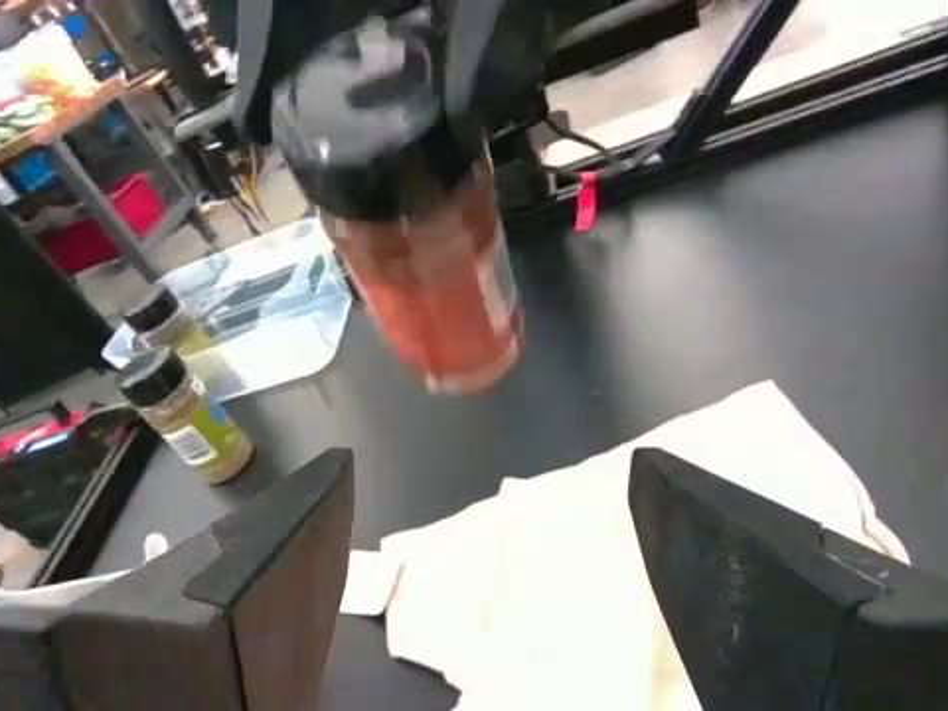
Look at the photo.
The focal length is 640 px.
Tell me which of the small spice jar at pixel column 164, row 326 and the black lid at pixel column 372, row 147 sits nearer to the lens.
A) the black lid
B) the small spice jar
A
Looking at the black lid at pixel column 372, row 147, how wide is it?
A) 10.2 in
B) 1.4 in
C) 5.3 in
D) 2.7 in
B
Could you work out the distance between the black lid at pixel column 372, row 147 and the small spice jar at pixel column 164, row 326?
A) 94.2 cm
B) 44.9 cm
B
